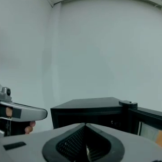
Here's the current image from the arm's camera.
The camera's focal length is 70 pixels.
Which is closest to the camera between the fridge at (86, 106) and pixel (42, 99)?
=> fridge at (86, 106)
Which is closest to the camera between pixel (29, 72) and pixel (87, 41)?
=> pixel (29, 72)
How distant is the fridge at (86, 106) from pixel (87, 41) in cm? Round it. Just the number.
=> 66
Pixel (113, 89) — depth in cm? Round it. Just the number.
=> 56
Could you work out the distance between pixel (42, 99) and pixel (112, 37) in cm? Round it. Just the number.
=> 98
how far away is pixel (112, 37) from the camera in this shot
(in cm) Round it. Just the number.
=> 62
